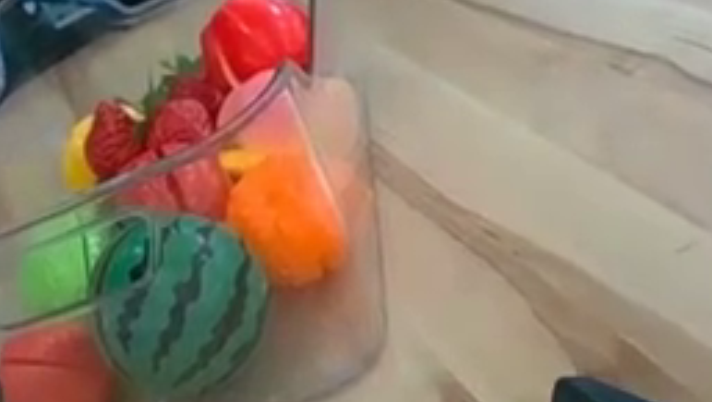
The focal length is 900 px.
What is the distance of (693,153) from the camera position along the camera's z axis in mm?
328

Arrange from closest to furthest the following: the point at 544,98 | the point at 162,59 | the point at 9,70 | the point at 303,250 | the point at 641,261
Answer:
1. the point at 641,261
2. the point at 303,250
3. the point at 544,98
4. the point at 162,59
5. the point at 9,70

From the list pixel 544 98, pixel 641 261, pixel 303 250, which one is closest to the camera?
pixel 641 261

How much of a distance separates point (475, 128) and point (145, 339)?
0.174 m

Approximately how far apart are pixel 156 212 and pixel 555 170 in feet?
0.490

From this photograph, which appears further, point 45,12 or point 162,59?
point 45,12

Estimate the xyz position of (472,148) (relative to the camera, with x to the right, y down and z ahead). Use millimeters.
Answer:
(45, -21, 380)

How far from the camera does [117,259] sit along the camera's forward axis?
0.284 metres

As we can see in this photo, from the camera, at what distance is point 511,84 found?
1.333 feet

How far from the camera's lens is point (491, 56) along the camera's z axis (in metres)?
0.432

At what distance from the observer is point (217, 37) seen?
0.435 meters

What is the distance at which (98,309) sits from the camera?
28.6cm

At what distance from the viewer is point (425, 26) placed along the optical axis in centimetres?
48.3

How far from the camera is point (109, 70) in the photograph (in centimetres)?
62.9

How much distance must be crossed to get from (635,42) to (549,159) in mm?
75

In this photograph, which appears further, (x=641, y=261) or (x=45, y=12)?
(x=45, y=12)

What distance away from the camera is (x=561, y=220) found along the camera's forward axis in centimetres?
32.5

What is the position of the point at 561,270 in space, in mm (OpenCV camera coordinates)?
(65, 23, 305)

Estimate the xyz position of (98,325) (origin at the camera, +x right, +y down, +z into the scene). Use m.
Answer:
(-0.086, 0.041, 0.290)

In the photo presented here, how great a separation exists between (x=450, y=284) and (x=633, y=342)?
0.225 feet

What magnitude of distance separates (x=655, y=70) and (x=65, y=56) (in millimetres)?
474

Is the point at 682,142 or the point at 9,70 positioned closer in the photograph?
the point at 682,142

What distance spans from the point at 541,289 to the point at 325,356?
7.5 centimetres
